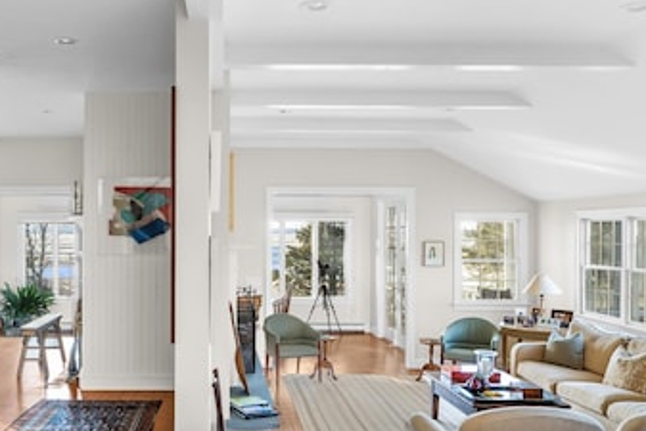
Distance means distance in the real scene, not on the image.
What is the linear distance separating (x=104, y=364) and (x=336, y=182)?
4141 millimetres

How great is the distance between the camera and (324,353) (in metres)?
8.47

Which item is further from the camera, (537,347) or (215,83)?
(537,347)

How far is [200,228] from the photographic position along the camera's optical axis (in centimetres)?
313

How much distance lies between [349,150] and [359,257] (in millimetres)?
3251

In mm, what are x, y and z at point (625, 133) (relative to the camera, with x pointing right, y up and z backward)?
(2260, 621, -5678)

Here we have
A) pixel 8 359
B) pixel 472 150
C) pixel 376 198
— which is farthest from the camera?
pixel 376 198

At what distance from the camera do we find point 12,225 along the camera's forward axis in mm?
9263

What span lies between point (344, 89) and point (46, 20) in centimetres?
287

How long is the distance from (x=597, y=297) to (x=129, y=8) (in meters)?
6.21

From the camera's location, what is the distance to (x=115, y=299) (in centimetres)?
557

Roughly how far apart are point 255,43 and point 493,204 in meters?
5.44

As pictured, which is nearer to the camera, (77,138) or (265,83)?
(265,83)

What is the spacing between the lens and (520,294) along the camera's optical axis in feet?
30.2

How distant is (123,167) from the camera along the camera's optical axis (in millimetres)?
5600

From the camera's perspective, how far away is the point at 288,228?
11772 millimetres

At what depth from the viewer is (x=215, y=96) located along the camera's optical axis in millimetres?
4629

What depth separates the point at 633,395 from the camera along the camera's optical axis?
18.7 feet

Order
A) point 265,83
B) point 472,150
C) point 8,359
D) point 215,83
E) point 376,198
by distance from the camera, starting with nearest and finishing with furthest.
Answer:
point 215,83 → point 265,83 → point 8,359 → point 472,150 → point 376,198

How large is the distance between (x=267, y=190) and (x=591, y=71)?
4.59m

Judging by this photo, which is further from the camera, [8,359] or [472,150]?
[472,150]

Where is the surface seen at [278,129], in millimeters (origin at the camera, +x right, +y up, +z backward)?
(-472, 889, -7152)

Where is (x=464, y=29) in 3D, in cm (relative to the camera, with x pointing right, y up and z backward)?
(82, 110, -430)
